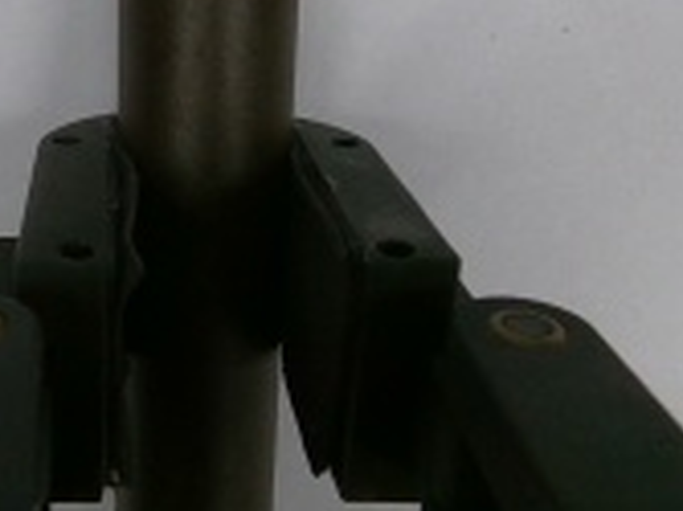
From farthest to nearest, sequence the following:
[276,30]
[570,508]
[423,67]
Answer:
[423,67]
[276,30]
[570,508]

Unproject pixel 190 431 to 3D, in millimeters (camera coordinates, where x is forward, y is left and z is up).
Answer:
(86, 15, -17)

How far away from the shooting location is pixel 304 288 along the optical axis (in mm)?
83

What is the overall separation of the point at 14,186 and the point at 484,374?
60mm

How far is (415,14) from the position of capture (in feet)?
0.347

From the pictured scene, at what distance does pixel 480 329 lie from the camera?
76 millimetres

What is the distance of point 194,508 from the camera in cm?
8.9

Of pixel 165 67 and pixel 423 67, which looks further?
pixel 423 67

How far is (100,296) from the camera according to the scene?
0.069m

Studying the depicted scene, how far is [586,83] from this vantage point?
0.372ft

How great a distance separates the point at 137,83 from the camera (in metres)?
0.078

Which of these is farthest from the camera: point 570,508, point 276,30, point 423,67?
point 423,67

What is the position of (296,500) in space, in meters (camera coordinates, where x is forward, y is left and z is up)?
(0.125, 0.007, -0.033)

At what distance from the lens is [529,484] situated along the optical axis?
6.4 cm

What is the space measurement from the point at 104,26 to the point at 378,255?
0.154 ft

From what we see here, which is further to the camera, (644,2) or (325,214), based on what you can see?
(644,2)

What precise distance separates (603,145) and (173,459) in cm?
6.5

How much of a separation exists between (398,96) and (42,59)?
4.2 cm

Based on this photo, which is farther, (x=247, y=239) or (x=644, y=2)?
(x=644, y=2)

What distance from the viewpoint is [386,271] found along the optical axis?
7.3 centimetres

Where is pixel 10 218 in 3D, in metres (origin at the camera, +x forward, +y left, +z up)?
(0.103, 0.040, 0.004)

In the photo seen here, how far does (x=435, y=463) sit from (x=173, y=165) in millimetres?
34
